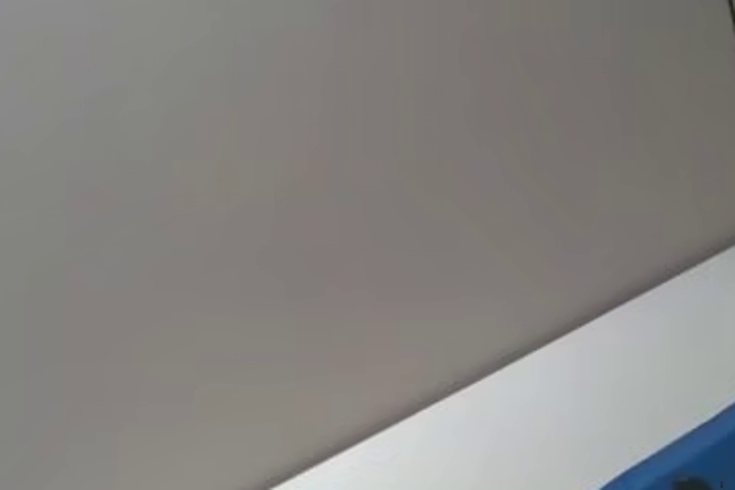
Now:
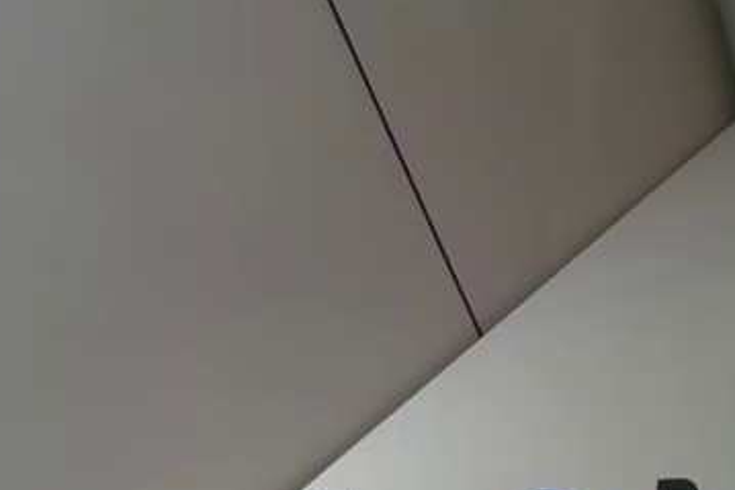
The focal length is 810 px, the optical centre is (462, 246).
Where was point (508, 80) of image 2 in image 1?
out of view
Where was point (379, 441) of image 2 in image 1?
[664, 296]
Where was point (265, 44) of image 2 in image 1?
out of view
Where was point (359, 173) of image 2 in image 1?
[692, 33]
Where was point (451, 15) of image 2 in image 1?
out of view
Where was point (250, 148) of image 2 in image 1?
out of view
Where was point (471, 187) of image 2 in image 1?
out of view
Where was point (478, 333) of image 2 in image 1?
out of view
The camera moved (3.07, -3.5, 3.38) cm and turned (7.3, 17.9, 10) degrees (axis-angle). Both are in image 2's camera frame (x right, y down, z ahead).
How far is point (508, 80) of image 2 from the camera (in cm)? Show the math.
Match in image 1: out of view, so can't triangulate
Estimated depth: about 68.5 cm
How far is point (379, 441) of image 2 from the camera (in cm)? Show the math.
Match in image 1: (664, 296)
Lens distortion: small
With the camera's turn undone = (664, 296) rotated by (-7.3, -17.9, -10) degrees = (423, 385)
Shift in y = 385 - 441 = -56 px
Pixels from centre = 385 - 246 = 139 px
Depth = (focal length * move down - pixels from centre * move ahead) / shift = (810 * (-3.5) - 139 * 3.38) / (-56) = (-2835 - 469.82) / (-56) = -3304.82 / (-56) = 59.0 cm
